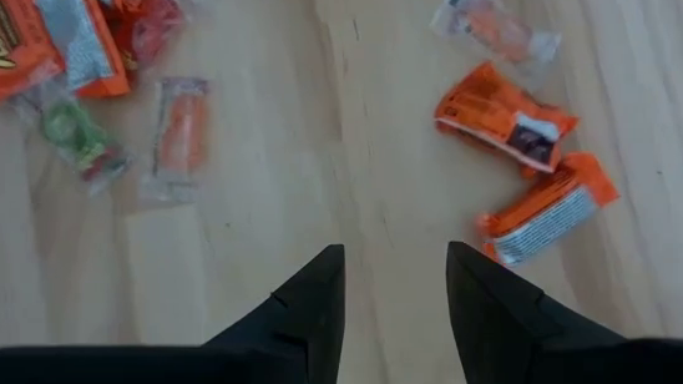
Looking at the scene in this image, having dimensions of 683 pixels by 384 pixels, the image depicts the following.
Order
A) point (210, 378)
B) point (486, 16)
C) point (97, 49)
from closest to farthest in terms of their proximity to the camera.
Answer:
1. point (210, 378)
2. point (97, 49)
3. point (486, 16)

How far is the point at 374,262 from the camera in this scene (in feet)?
0.762

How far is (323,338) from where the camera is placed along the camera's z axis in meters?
0.075

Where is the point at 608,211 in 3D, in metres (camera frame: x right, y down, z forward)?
(0.157, 0.011, 0.234)

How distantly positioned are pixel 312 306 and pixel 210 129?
19.1 cm

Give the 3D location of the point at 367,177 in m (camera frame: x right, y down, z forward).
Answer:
(0.015, -0.008, 0.236)

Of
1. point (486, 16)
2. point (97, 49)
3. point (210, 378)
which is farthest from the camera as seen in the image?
point (486, 16)

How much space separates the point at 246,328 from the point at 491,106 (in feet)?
0.643

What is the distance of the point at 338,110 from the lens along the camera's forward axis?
24.0 cm

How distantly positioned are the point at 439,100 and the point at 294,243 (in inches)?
4.71

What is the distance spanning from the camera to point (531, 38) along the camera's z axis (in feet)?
0.794

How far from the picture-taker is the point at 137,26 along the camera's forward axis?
23.4cm

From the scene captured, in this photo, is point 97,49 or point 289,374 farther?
point 97,49

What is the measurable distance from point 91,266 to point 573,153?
0.281m

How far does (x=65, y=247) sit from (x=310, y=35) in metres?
0.188

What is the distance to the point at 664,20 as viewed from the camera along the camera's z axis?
9.64 inches

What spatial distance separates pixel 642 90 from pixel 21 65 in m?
0.363

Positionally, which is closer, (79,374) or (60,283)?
(79,374)

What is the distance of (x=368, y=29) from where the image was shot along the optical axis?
0.244 m

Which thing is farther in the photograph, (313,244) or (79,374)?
(313,244)

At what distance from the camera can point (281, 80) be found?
241mm

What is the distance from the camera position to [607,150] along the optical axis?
0.780 ft

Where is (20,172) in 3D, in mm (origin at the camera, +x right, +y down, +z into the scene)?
(-187, -11, 237)
